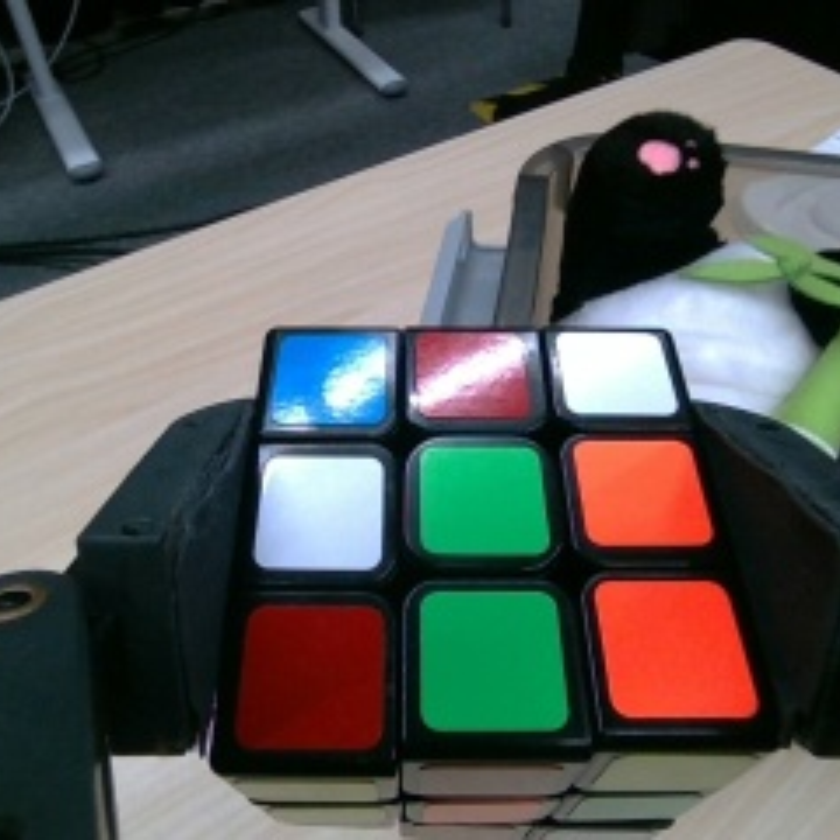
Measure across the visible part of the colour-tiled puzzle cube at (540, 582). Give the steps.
Physical size ≈ 5.6 cm
Opposite edges: (236, 582), (740, 582)
Size in pixels = 740 − 236 = 504 px
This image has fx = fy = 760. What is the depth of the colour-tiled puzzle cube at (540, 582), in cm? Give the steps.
Distance from the camera = focal length × physical size ÷ size in pixels = 760 × 5.6 ÷ 504 = 8.4 cm
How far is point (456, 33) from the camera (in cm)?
210.3
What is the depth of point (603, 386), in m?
0.099
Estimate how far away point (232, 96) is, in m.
1.849
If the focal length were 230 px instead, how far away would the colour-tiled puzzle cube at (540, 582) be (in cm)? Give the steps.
Distance from the camera = focal length × physical size ÷ size in pixels = 230 × 5.6 ÷ 504 = 2.6 cm
